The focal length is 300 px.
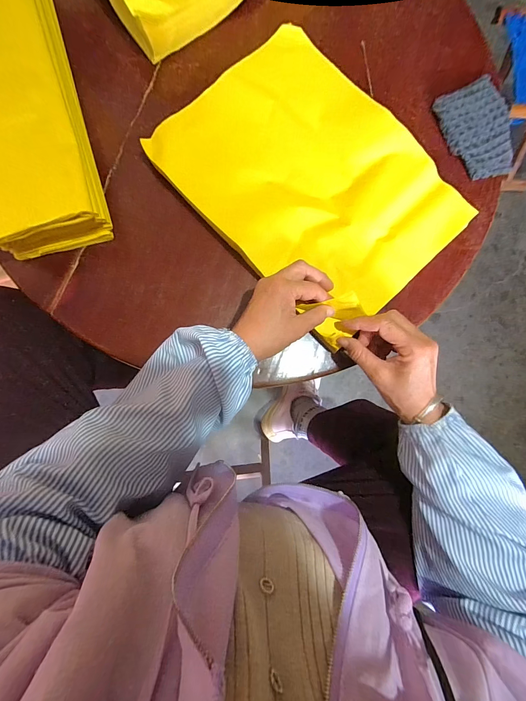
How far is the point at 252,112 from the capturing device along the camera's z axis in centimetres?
38.5

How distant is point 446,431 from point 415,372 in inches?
2.75

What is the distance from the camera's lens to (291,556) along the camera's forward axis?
0.236 meters

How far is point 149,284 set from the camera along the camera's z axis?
387mm

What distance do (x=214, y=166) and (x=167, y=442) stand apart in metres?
0.332

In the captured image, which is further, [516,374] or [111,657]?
[516,374]

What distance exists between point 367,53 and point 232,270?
0.379 metres

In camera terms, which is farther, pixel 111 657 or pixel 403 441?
pixel 403 441

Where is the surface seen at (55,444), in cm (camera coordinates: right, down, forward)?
(-17.1, 7.7, 24.8)

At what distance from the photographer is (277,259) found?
374 millimetres

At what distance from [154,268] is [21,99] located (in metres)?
0.213

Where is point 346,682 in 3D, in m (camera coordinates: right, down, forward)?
(0.049, 0.196, 0.177)

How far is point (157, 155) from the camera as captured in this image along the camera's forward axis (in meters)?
0.370

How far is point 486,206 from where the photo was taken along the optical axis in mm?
425

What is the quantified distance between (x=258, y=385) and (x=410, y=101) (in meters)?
0.464

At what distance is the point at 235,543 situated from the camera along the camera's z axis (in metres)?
0.215

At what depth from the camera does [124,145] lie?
1.288 feet

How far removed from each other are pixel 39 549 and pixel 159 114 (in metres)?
0.497

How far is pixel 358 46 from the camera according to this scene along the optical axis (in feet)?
1.425

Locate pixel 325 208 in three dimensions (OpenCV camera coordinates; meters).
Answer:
(0.081, -0.183, 0.387)

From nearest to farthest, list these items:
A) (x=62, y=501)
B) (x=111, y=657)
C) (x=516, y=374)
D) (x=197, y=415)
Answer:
1. (x=111, y=657)
2. (x=62, y=501)
3. (x=197, y=415)
4. (x=516, y=374)

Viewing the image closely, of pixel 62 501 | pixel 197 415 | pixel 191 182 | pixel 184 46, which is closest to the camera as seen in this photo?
pixel 62 501

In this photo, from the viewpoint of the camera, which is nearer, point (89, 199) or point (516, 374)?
point (89, 199)
